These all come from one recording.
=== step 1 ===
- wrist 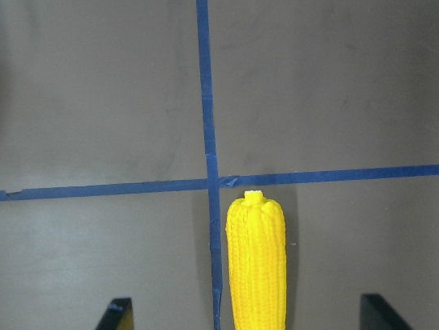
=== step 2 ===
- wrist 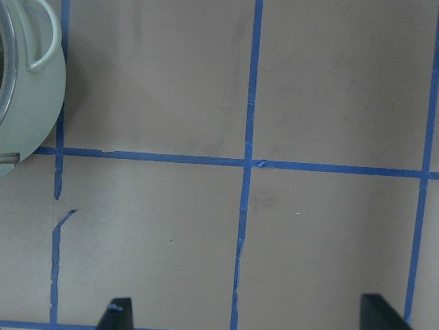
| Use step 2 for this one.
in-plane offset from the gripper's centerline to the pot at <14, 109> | 21 cm to the left, then 9 cm up |
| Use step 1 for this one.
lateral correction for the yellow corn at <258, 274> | Right |
